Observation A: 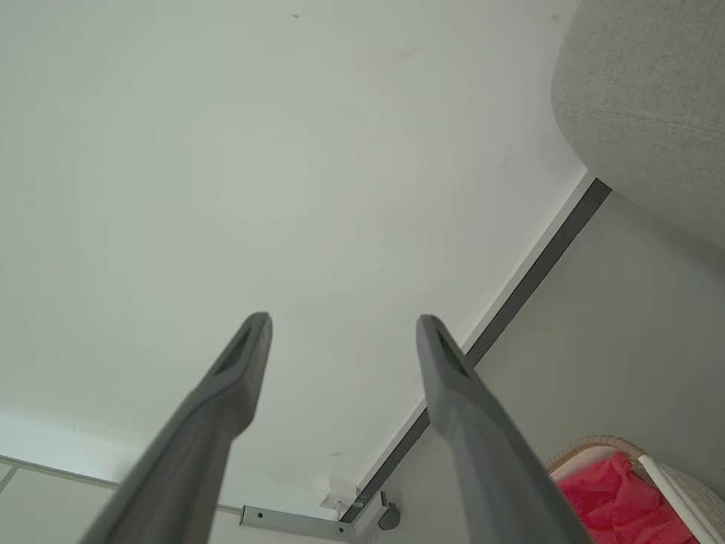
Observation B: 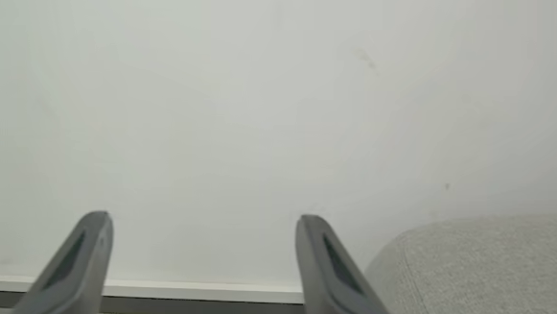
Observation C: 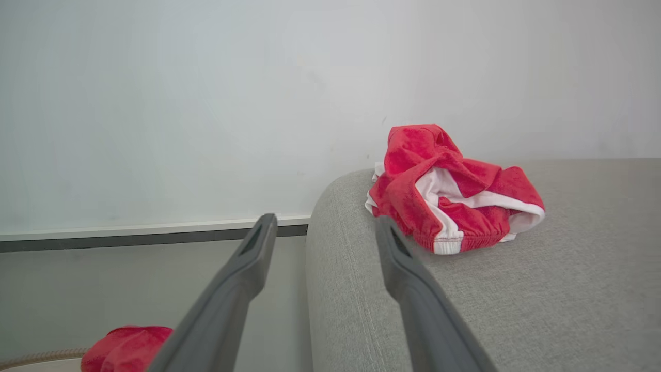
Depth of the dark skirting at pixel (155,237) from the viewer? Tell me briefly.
68.9 cm.
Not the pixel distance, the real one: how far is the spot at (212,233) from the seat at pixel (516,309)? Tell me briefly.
Straight line: 69.5 cm.
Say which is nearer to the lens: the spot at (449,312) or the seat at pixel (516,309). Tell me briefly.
Should be the spot at (449,312).
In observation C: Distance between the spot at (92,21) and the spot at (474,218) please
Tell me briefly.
About 67.2 cm apart.
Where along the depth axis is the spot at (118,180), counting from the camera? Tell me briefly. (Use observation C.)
About 58.6 cm.
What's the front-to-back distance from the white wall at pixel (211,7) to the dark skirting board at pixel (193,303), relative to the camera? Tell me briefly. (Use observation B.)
Roughly 16.4 cm.
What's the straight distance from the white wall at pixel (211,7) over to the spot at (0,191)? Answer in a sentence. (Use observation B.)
I get 42.3 cm.
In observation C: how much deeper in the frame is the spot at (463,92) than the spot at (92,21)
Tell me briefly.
Estimated 15.4 cm.
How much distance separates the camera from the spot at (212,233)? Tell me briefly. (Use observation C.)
Close to 69.8 cm.
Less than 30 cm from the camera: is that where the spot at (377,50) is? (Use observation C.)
No
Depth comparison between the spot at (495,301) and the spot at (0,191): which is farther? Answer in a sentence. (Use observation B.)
The farther one is the spot at (0,191).
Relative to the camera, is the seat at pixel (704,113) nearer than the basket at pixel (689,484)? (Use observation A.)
Yes
